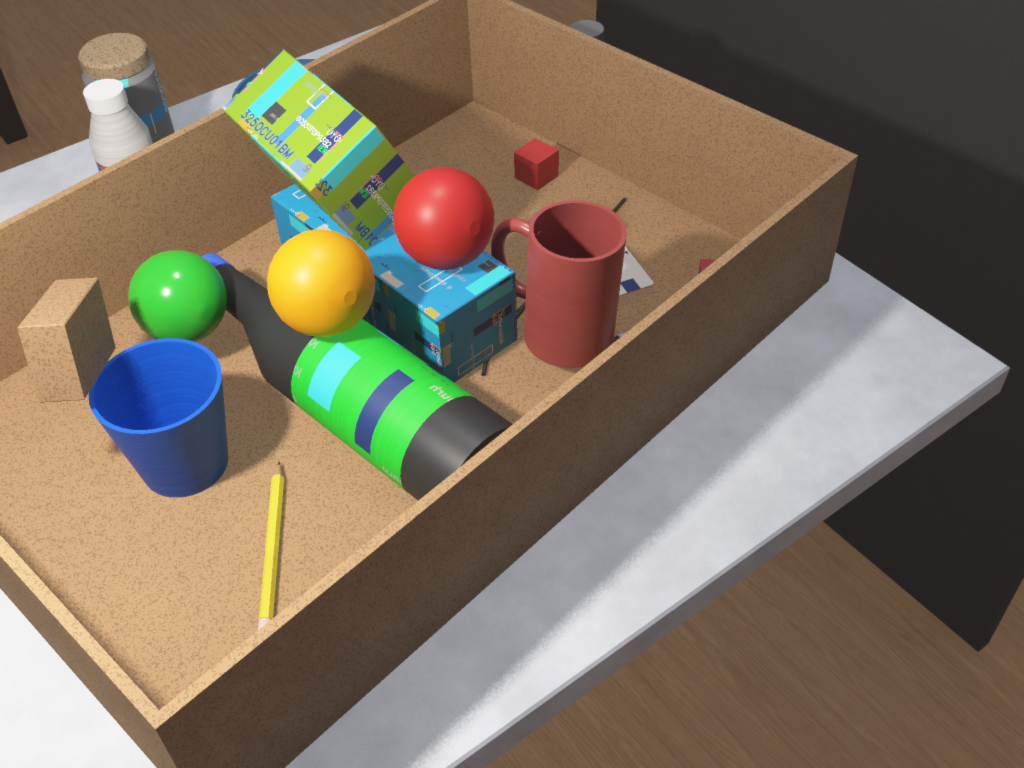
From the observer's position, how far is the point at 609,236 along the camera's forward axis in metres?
0.797

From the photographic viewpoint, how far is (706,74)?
4.214ft

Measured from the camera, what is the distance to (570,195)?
3.216 ft

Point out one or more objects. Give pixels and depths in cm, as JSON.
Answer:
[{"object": "bottle", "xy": [366, 391], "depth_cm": 72.9}, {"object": "pencil", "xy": [271, 548], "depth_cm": 72.3}]

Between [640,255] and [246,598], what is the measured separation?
0.421m

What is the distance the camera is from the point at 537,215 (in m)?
0.780

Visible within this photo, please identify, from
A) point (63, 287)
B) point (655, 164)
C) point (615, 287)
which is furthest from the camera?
point (655, 164)

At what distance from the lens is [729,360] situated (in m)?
0.826

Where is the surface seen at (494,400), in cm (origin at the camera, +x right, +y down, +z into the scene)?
(-1.3, 1.2, 81.7)

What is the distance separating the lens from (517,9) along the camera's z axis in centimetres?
97.1

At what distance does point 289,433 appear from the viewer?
80.1 centimetres

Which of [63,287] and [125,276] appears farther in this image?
[125,276]

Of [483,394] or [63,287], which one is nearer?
[63,287]

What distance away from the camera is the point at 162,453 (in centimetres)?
71.7

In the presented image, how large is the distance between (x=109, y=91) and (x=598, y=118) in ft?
1.307

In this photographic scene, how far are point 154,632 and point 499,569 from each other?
8.47 inches

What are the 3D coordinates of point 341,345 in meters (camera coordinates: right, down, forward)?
(-0.114, -0.026, 0.752)

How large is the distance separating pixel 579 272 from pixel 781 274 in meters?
0.163
